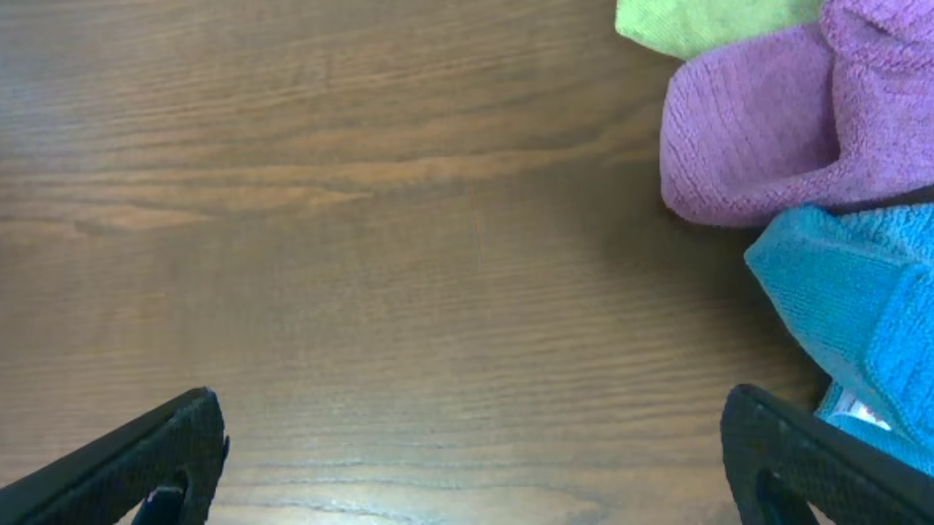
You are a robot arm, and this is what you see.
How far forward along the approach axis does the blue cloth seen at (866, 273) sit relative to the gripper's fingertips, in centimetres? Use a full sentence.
Depth-wise, along the approach, the blue cloth seen at (866, 273) lies in front of the fingers by 10cm.

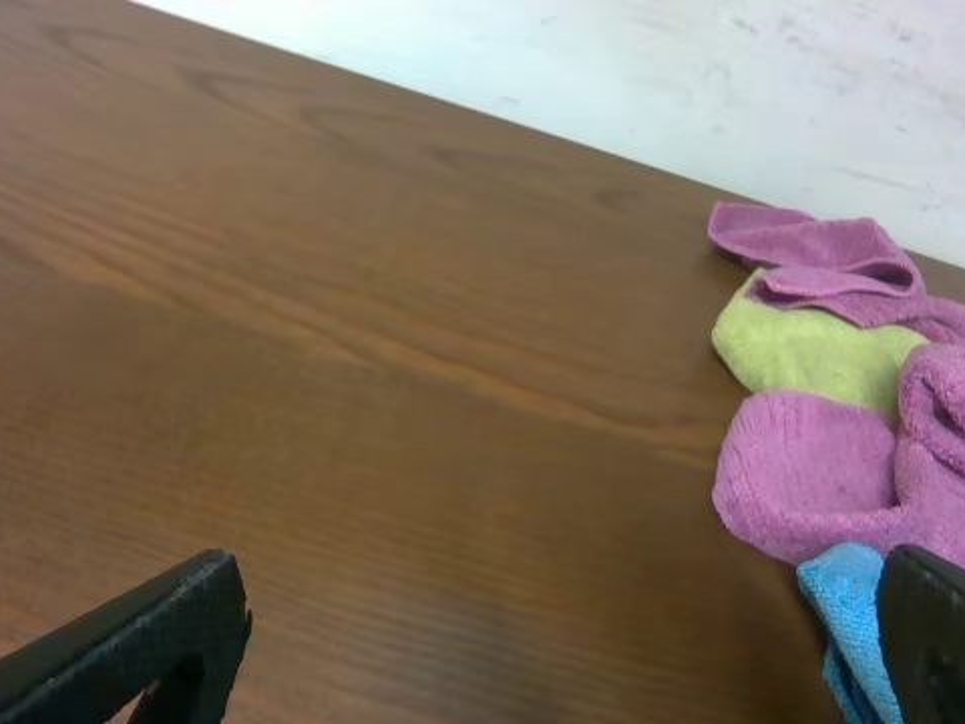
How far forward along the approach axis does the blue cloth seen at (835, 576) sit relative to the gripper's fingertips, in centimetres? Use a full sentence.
Depth-wise, along the approach, the blue cloth seen at (835, 576) lies in front of the fingers by 12cm.

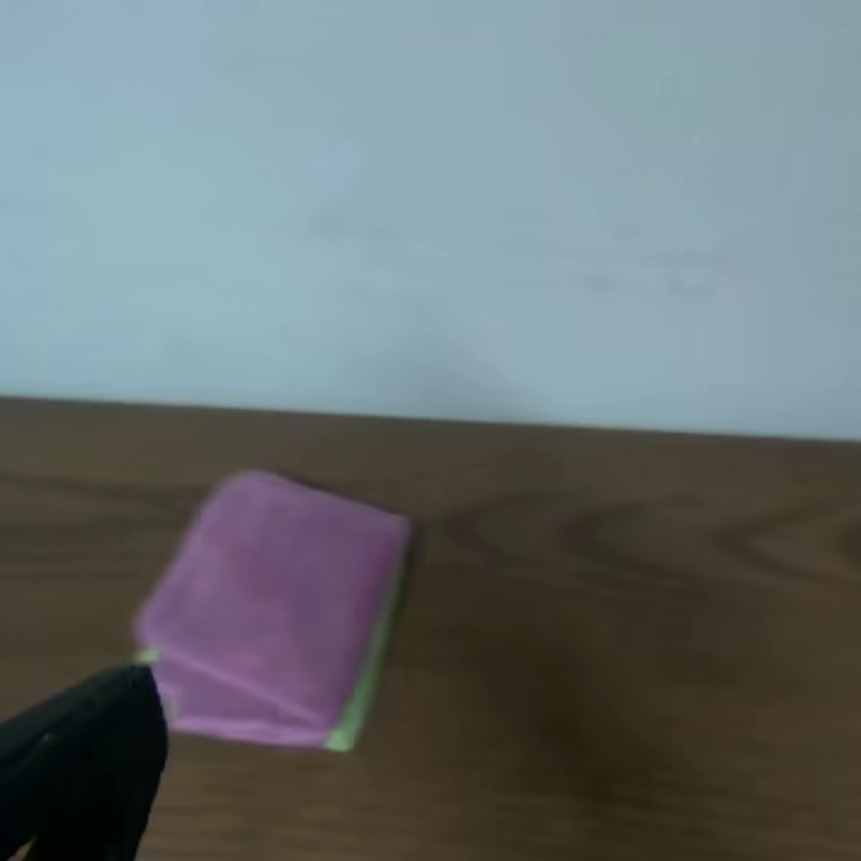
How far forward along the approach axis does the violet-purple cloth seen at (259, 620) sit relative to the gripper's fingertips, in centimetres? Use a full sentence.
Depth-wise, along the approach, the violet-purple cloth seen at (259, 620) lies in front of the fingers by 26cm.

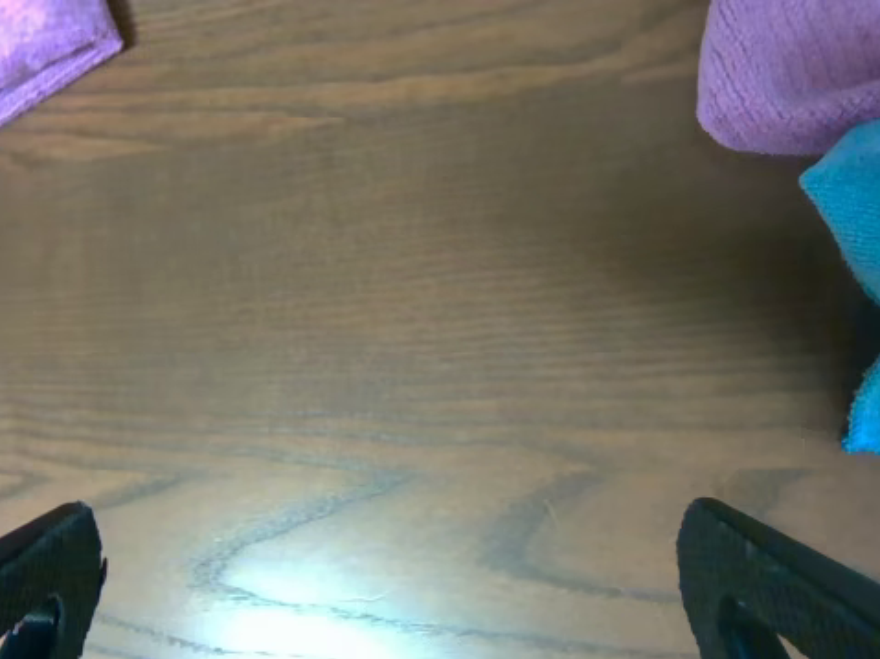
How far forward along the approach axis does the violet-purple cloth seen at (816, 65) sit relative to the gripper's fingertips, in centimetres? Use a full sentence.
Depth-wise, along the approach, the violet-purple cloth seen at (816, 65) lies in front of the fingers by 20cm.

